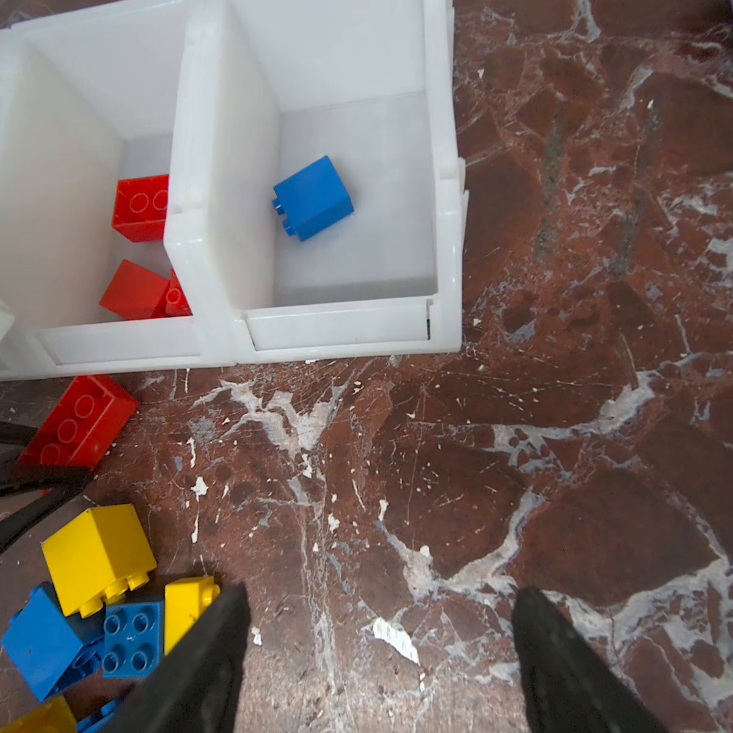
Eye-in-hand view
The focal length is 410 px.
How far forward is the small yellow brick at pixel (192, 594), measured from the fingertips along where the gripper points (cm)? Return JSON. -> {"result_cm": 8.0}
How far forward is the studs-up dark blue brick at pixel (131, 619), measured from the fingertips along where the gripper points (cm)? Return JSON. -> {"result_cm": 7.3}
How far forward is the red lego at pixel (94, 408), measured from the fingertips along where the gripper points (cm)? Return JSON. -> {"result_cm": 14.0}
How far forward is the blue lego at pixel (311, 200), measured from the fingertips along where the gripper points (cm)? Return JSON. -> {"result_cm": 20.2}
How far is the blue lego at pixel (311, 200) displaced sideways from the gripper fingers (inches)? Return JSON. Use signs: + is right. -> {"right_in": -1.7}
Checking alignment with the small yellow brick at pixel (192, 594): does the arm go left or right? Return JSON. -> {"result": "left"}
